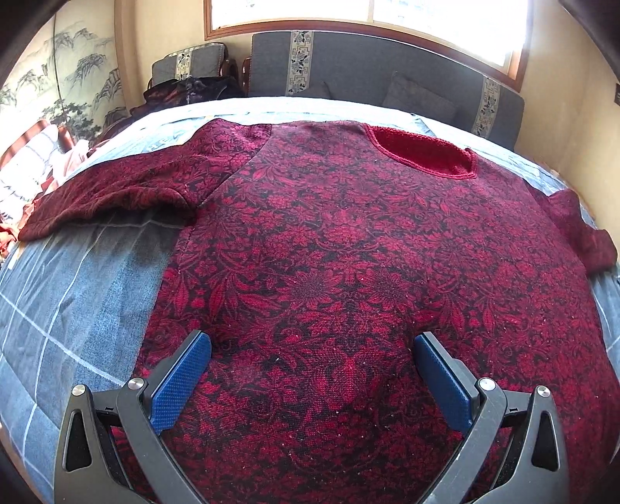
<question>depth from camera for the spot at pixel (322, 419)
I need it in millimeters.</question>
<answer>Its depth is about 79 mm.</answer>
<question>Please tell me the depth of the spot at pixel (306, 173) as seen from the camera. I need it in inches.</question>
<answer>Close to 7.8 in.</answer>
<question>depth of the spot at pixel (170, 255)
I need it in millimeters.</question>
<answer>Looks like 151 mm.</answer>
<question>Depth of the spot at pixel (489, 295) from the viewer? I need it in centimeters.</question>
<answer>Maybe 12.4 cm.</answer>
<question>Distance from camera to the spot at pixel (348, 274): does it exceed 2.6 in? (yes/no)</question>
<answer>yes</answer>
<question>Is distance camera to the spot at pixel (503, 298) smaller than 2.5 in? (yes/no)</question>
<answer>no</answer>
